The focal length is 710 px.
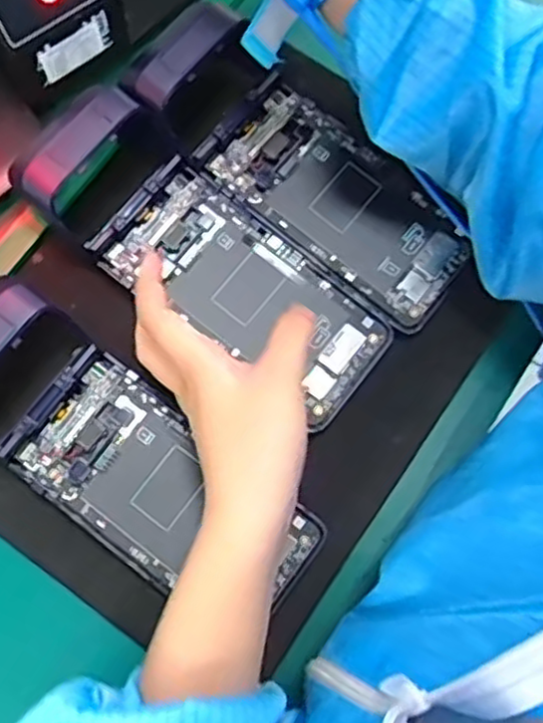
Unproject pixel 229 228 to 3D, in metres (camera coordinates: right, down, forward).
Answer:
(-0.025, -0.078, 0.415)

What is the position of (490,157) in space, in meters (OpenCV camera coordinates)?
(0.104, -0.097, 0.341)

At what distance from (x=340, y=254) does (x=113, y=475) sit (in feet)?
0.595

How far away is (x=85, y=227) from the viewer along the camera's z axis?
421 millimetres

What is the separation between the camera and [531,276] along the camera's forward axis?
37.5 centimetres

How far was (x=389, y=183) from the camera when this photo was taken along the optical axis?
17.03 inches

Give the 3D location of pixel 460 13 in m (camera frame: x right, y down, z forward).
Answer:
(0.089, -0.164, 0.339)

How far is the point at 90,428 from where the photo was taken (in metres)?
0.378

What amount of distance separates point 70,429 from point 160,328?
0.311 ft

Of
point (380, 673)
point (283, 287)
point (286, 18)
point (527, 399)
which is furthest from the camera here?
point (283, 287)

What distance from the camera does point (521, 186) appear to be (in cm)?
34.1

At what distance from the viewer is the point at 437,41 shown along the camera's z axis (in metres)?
0.345

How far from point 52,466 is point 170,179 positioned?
0.590 feet

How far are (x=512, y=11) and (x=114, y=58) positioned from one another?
0.764 feet

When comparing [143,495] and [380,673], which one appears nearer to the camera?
[380,673]

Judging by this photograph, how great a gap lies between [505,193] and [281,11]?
146mm

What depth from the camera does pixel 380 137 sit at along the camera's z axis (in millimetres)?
373

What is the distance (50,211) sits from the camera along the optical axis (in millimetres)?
382

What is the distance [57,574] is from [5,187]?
216 mm

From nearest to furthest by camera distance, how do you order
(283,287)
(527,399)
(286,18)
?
(527,399) < (286,18) < (283,287)

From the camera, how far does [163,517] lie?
374 mm

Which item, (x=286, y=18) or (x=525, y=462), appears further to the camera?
(x=286, y=18)

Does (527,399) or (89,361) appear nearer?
(527,399)
